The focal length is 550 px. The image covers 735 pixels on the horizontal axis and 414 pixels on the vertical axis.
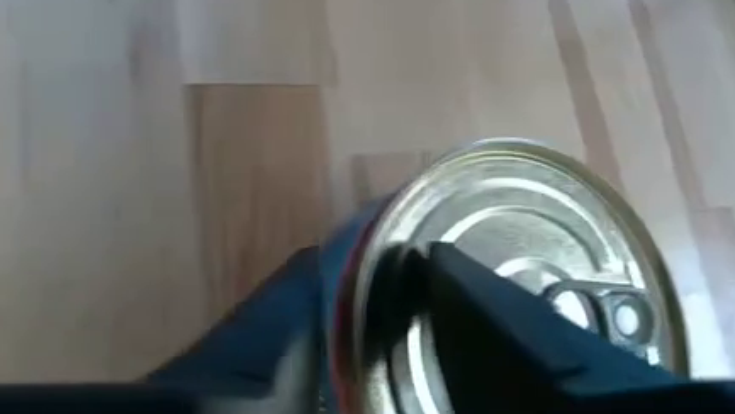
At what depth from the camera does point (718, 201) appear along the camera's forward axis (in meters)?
0.214

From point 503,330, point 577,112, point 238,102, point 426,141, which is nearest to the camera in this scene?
point 503,330

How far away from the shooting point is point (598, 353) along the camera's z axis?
6.8 cm

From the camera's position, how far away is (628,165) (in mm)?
196

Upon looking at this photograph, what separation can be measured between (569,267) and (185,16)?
0.358 feet

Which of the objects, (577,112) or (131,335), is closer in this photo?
(131,335)

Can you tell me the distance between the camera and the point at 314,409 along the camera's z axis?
3.56 inches

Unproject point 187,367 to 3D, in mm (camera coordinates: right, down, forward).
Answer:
(-20, 18, 61)

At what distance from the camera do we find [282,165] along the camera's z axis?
0.462 ft

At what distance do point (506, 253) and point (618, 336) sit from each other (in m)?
0.030

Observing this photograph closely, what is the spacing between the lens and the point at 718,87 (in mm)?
226

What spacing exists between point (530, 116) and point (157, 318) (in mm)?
128

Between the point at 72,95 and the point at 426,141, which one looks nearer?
the point at 72,95

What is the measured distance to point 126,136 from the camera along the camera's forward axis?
12.5 cm

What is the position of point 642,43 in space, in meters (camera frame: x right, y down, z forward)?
(0.103, -0.062, 0.211)

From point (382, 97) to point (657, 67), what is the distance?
0.121 m

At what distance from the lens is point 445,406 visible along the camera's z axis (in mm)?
101
